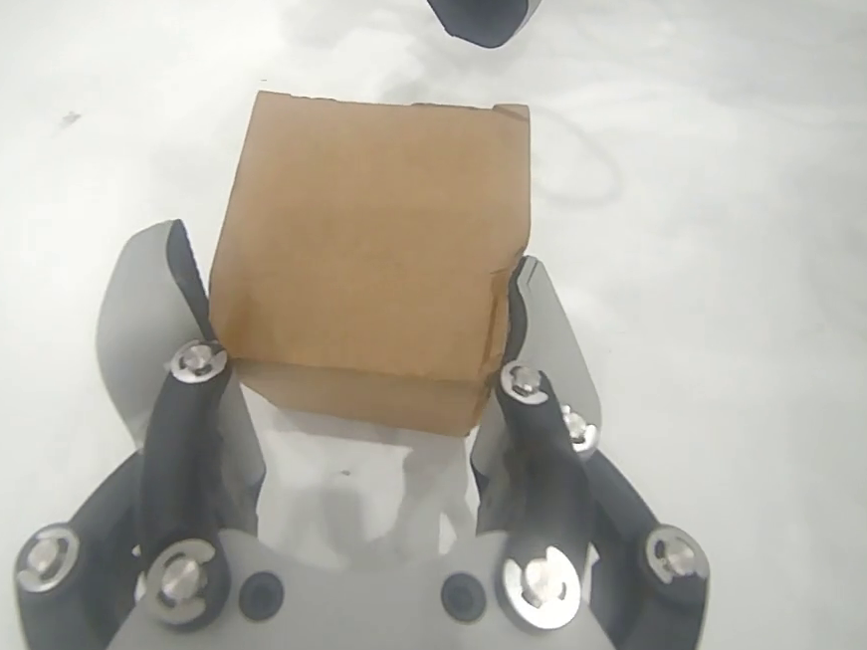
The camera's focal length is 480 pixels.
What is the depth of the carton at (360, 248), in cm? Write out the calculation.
Actual size ~ 7.5 cm
Opposite edges: (223, 223), (510, 276)
Apparent size = sqrt((510 - 223)**2 + (276 - 223)**2) = 292 px
Depth = focal length * actual size / apparent size = 480 * 7.5 / 292 = 12.3 cm
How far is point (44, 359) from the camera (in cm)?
19.8
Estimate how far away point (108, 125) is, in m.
0.253
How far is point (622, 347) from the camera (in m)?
0.197
